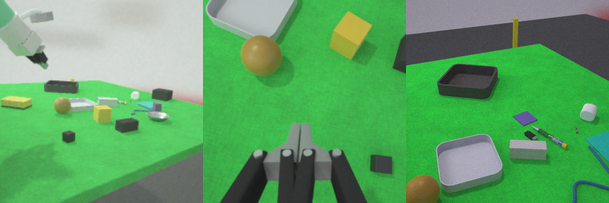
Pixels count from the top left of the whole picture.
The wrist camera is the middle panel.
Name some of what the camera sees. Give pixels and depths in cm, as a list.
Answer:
- tray [251, 16]: 37.6 cm
- block [381, 164]: 28.1 cm
- ball [261, 55]: 28.7 cm
- cube [349, 35]: 31.5 cm

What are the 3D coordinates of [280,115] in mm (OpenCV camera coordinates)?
(-42, 24, 326)

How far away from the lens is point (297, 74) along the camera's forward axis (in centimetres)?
34.7

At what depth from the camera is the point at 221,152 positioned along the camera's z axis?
30.8cm

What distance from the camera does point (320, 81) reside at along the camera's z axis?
0.34m

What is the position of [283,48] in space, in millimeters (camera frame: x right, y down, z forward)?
(-41, -102, 362)

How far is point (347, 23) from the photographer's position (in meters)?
0.32

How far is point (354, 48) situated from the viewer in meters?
0.32

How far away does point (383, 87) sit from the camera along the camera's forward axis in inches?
13.54

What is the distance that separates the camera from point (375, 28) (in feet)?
1.25

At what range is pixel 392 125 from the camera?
32.4 cm

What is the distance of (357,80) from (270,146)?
0.645 ft

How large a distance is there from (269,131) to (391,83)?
0.791 feet
